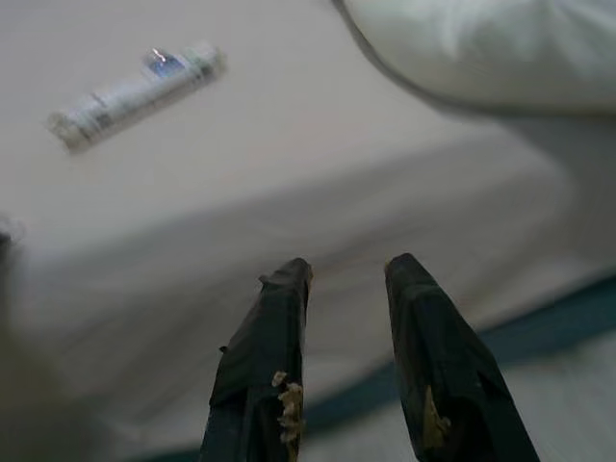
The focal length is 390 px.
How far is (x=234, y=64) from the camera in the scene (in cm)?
34.4

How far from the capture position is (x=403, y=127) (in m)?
0.269

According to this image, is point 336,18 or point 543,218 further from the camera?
point 336,18

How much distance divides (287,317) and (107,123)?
29.7cm

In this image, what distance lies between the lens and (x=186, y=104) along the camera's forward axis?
1.040 ft

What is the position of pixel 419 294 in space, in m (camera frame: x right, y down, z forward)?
(0.022, 0.014, 0.079)

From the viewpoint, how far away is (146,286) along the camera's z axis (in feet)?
0.764

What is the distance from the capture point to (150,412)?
301 millimetres

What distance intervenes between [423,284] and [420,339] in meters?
0.015

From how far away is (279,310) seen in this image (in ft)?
0.252

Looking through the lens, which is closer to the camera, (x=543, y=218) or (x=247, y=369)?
(x=247, y=369)

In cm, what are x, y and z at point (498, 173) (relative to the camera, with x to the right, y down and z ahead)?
(11.5, -3.2, 23.6)

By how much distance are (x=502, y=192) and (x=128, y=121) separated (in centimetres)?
27.9

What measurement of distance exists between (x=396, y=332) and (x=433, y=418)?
2.4 centimetres

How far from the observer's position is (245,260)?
0.236 meters

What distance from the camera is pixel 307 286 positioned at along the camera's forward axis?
10.1 cm

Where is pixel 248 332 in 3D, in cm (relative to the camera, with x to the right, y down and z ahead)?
(-1.1, 2.0, 7.3)

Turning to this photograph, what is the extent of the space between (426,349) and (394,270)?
31mm

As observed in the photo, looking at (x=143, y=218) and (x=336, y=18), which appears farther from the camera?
(x=336, y=18)

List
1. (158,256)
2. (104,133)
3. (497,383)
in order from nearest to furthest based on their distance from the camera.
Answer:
(497,383), (158,256), (104,133)

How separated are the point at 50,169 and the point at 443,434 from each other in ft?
1.037

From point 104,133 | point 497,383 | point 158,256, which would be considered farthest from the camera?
point 104,133

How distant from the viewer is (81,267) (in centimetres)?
22.8
